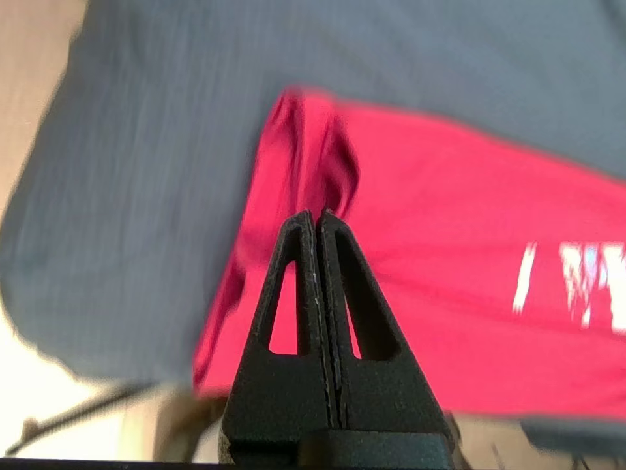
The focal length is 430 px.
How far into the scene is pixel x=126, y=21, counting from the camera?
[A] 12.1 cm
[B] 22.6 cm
[B]
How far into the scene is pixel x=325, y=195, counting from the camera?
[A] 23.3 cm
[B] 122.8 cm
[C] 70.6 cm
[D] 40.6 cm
[A]
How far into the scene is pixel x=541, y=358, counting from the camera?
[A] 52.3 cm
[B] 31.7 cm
[B]
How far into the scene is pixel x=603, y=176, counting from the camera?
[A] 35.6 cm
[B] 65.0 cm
[A]
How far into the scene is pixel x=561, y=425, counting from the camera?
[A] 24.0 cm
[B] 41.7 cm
[B]
